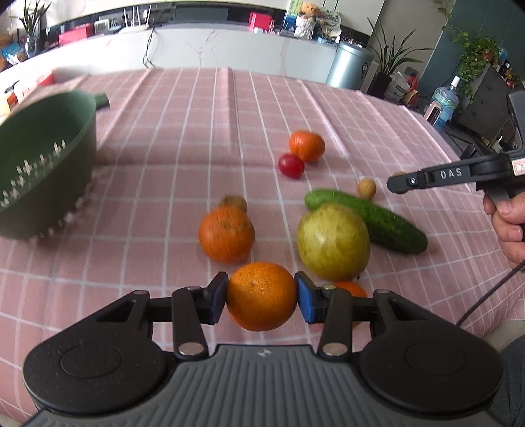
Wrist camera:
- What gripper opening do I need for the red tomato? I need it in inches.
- about 1.3 inches
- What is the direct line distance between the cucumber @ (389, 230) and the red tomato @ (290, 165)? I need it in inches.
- about 5.2 inches
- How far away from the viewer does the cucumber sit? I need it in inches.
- about 9.2 inches
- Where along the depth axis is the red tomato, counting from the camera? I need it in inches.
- about 11.0 inches
